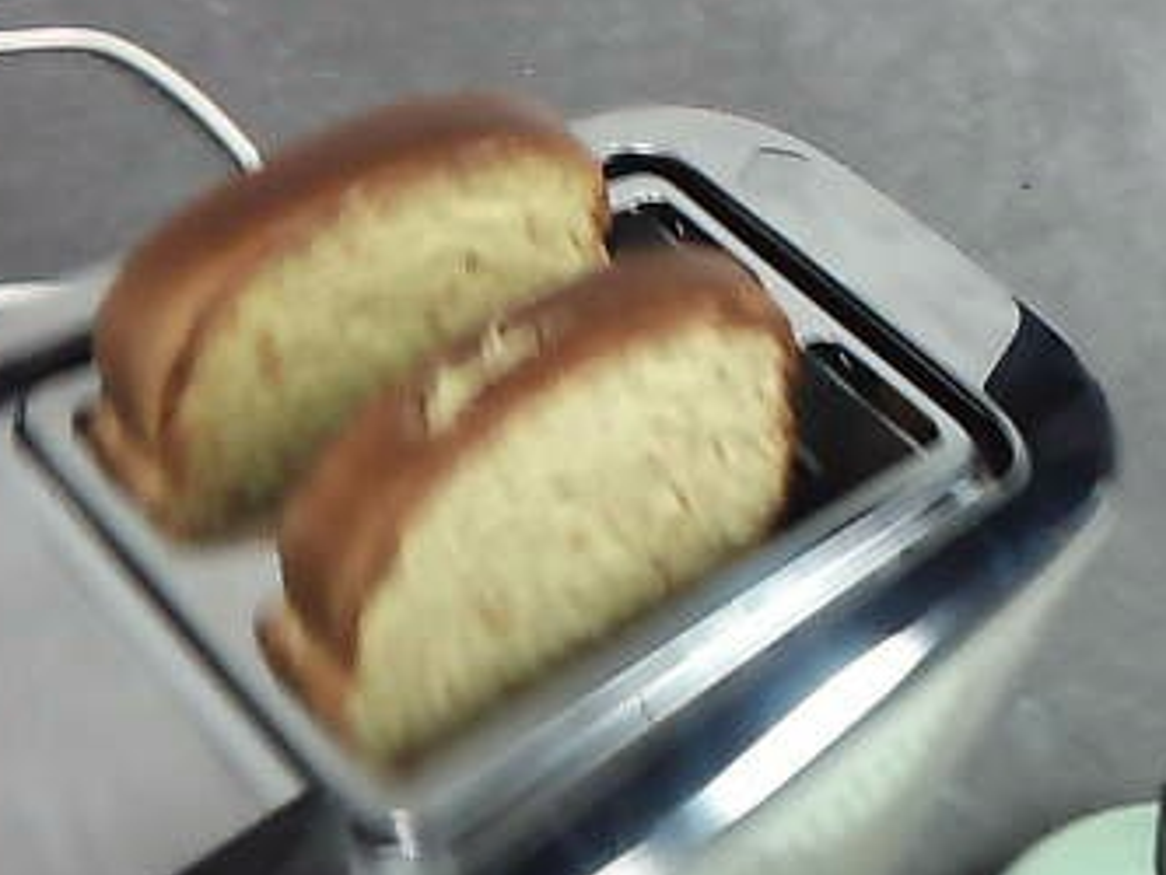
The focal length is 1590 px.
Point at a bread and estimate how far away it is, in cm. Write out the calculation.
Position in the image: (299, 285)
Edges: (99, 450), (552, 120)
Size in pixels = √((552 - 99)² + (450 - 120)²) = 560 px
Real size ≈ 9.8 cm
Depth = focal length · real size / size in pixels = 1590 · 9.8 / 560 = 27.8 cm
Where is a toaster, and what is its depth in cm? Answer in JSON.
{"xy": [12, 701], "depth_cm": 23.0}
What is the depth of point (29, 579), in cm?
24.4
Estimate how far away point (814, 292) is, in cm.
35.3
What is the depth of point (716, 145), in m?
0.377
